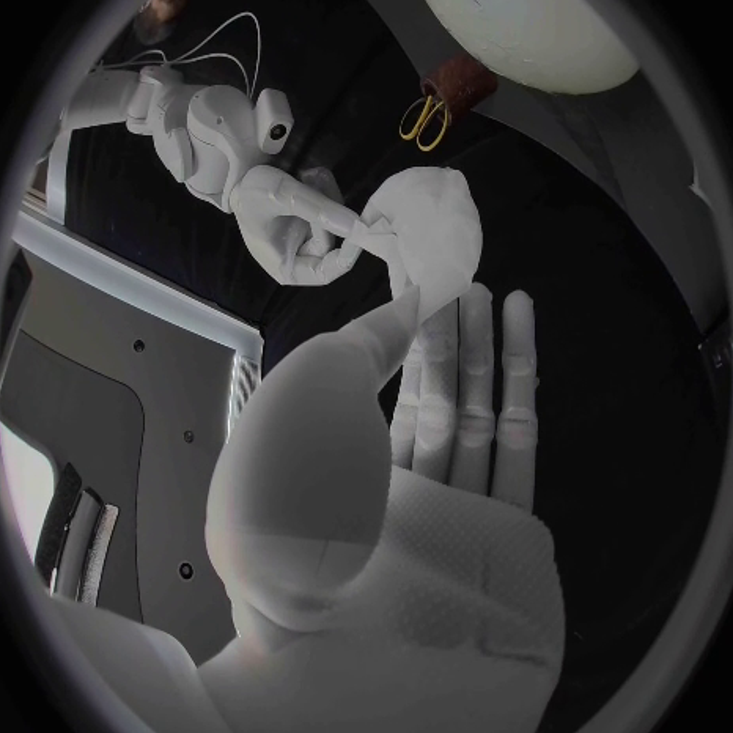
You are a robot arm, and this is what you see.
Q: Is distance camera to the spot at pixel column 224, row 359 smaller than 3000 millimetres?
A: yep
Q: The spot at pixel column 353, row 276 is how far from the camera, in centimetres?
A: about 95.3 centimetres
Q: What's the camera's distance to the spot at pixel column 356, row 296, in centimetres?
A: about 90.9 centimetres
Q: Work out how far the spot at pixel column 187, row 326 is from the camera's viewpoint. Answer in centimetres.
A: about 119.9 centimetres
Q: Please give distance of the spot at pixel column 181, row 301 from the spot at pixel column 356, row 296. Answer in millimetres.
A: about 1352 millimetres
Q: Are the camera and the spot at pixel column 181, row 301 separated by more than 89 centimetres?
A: yep
